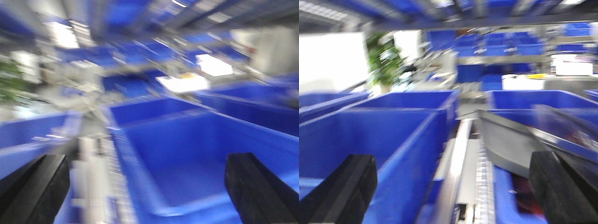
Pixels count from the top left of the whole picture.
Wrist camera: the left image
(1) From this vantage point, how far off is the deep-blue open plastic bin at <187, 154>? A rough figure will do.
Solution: 74 centimeters
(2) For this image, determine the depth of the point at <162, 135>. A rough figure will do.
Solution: 72 centimeters
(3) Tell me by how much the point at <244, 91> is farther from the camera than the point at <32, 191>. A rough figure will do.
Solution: 123 centimeters
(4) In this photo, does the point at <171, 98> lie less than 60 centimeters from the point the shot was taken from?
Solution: nope
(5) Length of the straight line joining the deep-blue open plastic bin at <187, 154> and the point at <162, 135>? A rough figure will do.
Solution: 11 centimeters
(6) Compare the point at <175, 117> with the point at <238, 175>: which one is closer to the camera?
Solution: the point at <238, 175>
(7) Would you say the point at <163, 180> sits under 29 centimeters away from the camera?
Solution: nope
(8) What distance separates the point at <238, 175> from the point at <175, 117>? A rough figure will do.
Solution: 62 centimeters
